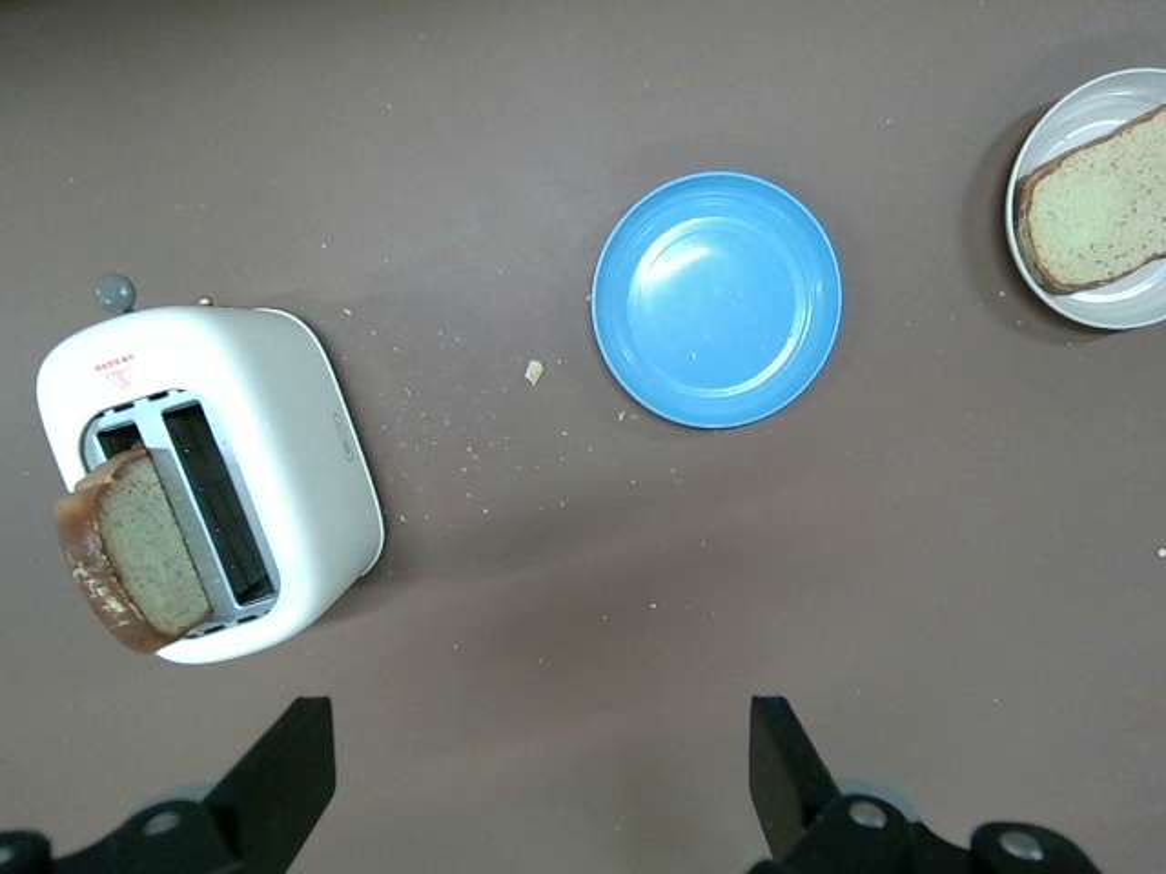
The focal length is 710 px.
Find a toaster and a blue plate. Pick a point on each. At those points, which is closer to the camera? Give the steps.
Toaster: pixel (228, 392), depth ≈ 41.8 cm
Blue plate: pixel (718, 281), depth ≈ 56.7 cm
Depths: 41.8 < 56.7
Answer: toaster
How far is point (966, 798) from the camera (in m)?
0.647
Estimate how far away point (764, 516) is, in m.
0.604
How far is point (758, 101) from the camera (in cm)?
55.7
